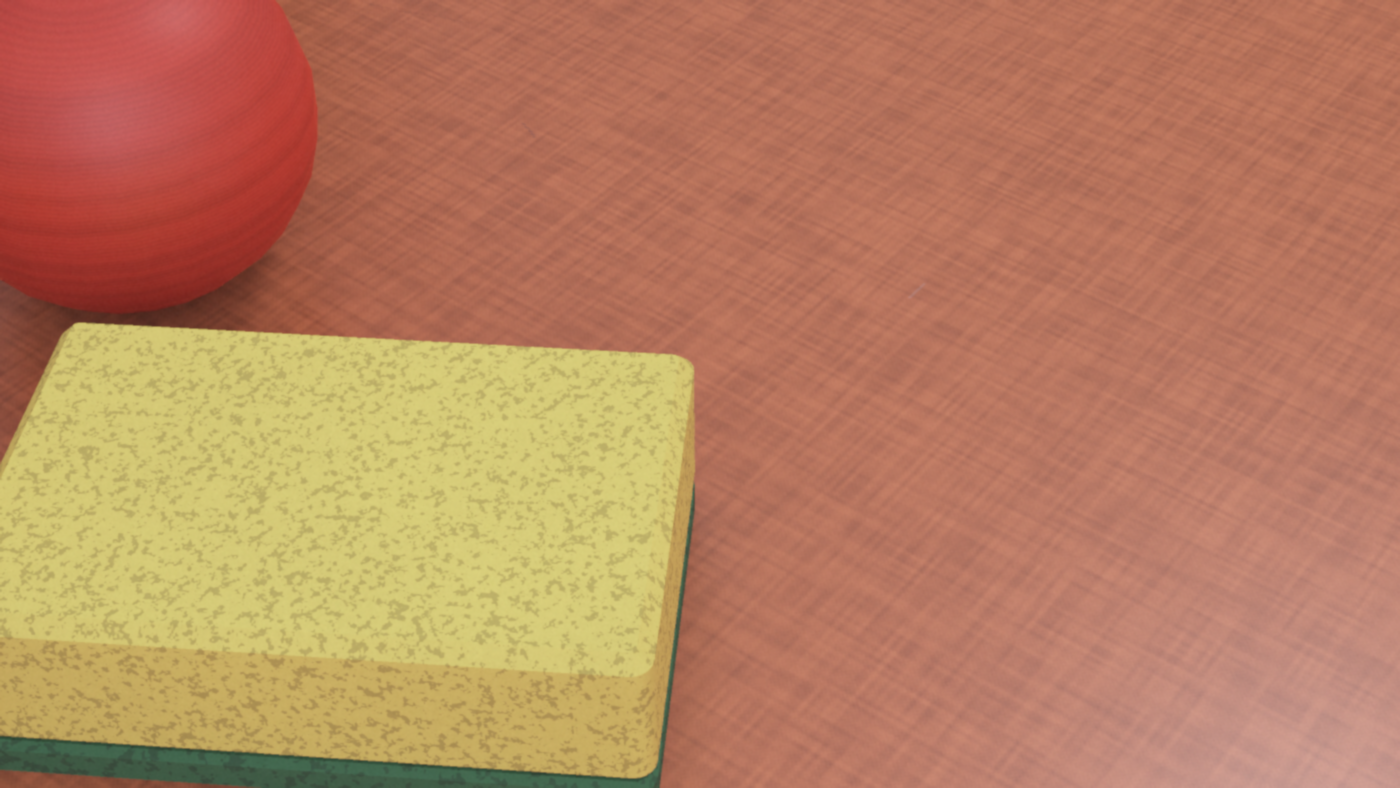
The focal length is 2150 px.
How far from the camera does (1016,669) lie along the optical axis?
0.927 ft

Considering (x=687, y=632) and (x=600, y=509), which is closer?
(x=600, y=509)

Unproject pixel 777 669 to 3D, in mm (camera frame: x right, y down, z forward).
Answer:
(10, 36, 283)

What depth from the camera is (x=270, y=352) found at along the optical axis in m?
0.287

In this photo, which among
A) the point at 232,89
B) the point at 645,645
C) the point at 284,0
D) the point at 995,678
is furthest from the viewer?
the point at 284,0

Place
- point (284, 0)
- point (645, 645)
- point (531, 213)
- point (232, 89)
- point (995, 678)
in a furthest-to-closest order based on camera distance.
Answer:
point (284, 0), point (531, 213), point (232, 89), point (995, 678), point (645, 645)

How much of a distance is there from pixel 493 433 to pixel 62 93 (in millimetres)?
82

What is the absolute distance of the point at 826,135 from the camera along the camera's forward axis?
372 mm

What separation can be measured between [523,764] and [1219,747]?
0.290ft

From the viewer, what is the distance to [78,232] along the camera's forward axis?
0.305 m

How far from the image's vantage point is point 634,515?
0.264 metres

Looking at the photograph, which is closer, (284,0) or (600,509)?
(600,509)

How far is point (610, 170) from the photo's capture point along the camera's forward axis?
36.5cm

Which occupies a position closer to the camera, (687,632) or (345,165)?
(687,632)

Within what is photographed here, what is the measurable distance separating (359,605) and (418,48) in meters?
0.166

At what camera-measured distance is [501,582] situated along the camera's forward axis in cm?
25.6

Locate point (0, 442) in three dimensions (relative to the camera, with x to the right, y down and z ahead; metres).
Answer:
(-0.103, 0.007, 0.316)

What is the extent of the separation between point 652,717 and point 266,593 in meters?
0.048

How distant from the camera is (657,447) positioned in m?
0.273

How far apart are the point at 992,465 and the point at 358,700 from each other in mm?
104

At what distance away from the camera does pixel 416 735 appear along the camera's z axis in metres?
0.258

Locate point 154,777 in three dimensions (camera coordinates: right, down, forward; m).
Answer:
(-0.068, 0.048, 0.268)
